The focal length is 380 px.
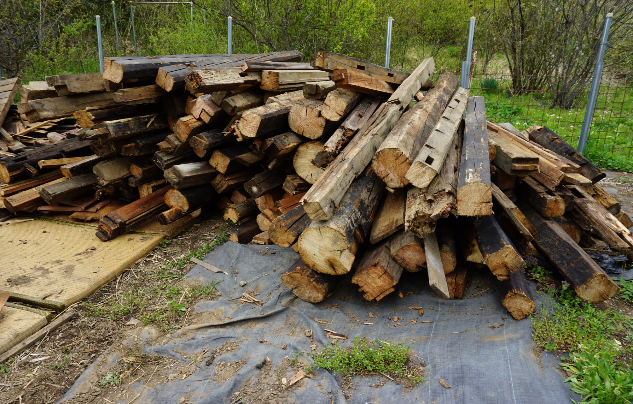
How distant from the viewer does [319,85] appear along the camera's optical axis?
3709 millimetres

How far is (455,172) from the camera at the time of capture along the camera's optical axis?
9.78ft

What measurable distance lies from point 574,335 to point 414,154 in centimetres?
162

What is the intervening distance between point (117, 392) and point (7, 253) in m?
2.67

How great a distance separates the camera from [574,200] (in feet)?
11.9

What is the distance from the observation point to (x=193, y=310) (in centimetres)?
319

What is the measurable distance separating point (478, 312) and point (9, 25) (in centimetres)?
1328

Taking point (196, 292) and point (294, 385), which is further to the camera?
point (196, 292)

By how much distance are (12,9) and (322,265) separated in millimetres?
12591

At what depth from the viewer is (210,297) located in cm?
338

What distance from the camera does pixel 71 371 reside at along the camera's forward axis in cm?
263

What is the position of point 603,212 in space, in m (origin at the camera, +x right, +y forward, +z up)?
(2.74, 3.59, -0.10)

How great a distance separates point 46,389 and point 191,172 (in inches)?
92.0

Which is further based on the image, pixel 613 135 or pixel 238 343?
pixel 613 135

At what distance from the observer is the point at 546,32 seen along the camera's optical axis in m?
8.99

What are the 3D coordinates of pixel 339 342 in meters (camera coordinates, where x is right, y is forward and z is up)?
(0.17, 2.70, -1.01)

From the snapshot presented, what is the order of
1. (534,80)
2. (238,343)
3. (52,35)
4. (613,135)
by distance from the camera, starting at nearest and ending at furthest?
(238,343) → (613,135) → (534,80) → (52,35)

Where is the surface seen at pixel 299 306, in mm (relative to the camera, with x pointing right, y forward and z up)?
(-137, 3096, -865)

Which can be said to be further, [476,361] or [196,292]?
[196,292]

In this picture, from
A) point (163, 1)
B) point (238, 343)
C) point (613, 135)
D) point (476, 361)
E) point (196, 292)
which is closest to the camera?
point (476, 361)

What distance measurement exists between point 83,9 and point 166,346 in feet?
51.3

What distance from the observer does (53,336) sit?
2.96 m

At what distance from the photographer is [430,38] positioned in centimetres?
1103
